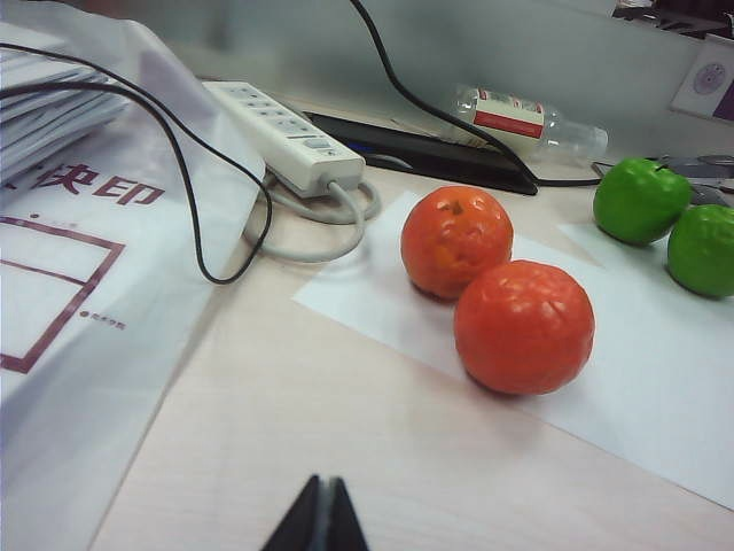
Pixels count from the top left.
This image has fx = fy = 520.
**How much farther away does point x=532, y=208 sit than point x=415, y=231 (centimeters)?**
about 18.9 centimetres

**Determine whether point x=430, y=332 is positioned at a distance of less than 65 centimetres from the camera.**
yes

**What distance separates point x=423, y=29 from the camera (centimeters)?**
about 60.5 centimetres

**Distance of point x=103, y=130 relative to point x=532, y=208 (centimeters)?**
about 39.2 centimetres

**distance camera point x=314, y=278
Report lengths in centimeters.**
about 35.8 centimetres

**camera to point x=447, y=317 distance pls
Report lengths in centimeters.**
about 35.4 centimetres

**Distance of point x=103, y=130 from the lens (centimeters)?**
about 38.5 centimetres

